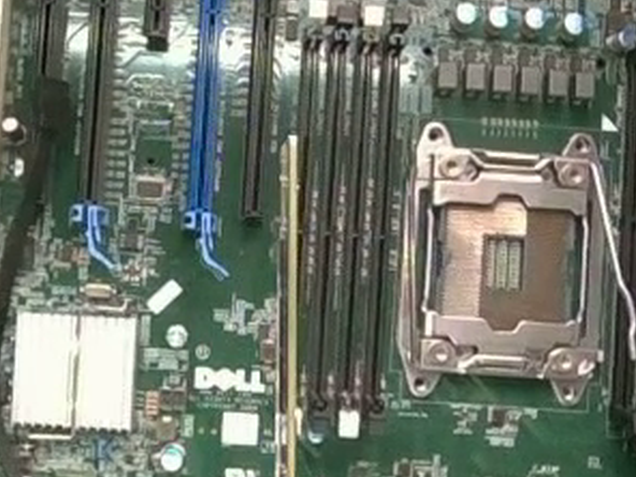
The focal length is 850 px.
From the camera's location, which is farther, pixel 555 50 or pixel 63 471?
pixel 555 50

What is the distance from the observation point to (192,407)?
1.031 ft

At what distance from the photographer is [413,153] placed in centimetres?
32.7

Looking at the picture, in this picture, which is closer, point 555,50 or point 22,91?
point 22,91

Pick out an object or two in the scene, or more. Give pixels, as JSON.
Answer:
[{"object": "ram", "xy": [291, 314]}]

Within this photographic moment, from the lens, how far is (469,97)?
332 mm

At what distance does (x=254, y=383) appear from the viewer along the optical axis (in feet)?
1.04

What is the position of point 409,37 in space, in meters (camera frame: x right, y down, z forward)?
(0.034, -0.077, 0.331)

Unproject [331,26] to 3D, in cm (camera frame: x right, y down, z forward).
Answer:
(0.5, -8.0, 32.5)

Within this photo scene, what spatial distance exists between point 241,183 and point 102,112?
59 mm

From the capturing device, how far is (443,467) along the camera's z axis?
324 millimetres

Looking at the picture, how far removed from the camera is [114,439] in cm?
30.9

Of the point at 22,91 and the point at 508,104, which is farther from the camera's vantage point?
the point at 508,104

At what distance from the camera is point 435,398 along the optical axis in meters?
0.33

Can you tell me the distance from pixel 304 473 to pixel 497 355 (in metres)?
0.09

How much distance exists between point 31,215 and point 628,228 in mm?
224

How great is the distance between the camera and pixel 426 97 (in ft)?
1.08

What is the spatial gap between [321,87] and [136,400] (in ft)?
0.45
